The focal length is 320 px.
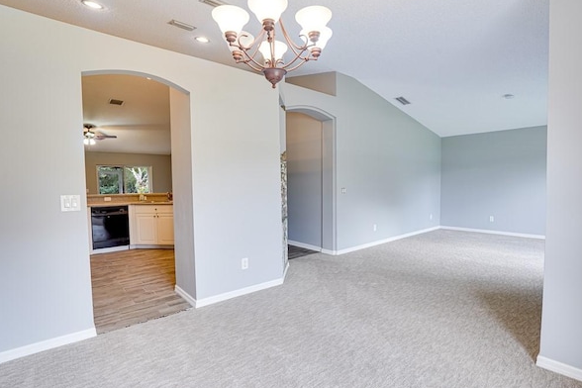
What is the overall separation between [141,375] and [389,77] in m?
4.98

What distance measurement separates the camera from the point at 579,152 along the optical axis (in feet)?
6.24

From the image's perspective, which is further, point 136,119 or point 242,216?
point 136,119

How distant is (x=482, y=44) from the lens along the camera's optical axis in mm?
3571

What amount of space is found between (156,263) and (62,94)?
3093 mm

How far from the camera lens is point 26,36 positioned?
2366mm

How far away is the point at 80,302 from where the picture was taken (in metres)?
2.63

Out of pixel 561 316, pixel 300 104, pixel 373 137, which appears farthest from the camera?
pixel 373 137

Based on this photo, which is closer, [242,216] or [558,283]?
[558,283]

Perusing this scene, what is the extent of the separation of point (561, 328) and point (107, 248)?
6.32m

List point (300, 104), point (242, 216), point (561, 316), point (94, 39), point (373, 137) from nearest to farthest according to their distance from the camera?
point (561, 316), point (94, 39), point (242, 216), point (300, 104), point (373, 137)

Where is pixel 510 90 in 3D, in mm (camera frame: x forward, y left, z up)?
(5010, -3530, 1661)

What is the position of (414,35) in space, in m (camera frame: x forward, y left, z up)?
(3.43, -1.34, 1.72)

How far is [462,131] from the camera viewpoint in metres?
7.48

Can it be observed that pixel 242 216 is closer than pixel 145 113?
Yes

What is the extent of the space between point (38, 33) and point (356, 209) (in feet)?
15.6

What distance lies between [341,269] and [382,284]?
2.55 ft

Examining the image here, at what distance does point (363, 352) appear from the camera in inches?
90.9

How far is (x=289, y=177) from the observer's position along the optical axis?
6238 millimetres

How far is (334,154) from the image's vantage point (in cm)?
530

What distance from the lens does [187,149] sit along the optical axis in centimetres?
326

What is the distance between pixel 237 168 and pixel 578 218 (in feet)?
9.48

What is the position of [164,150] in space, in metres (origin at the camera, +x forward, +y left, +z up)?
(10.24, 4.02, 1.37)
